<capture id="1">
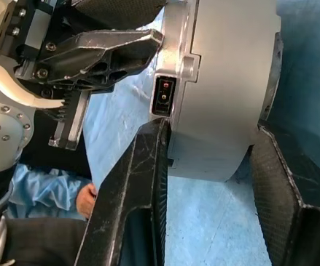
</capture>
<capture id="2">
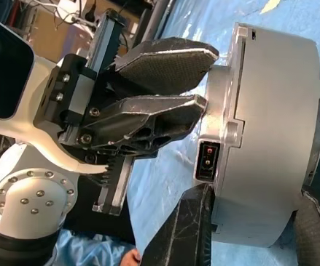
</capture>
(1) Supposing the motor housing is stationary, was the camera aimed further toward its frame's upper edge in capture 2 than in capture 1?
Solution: yes
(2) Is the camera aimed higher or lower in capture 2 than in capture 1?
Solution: higher
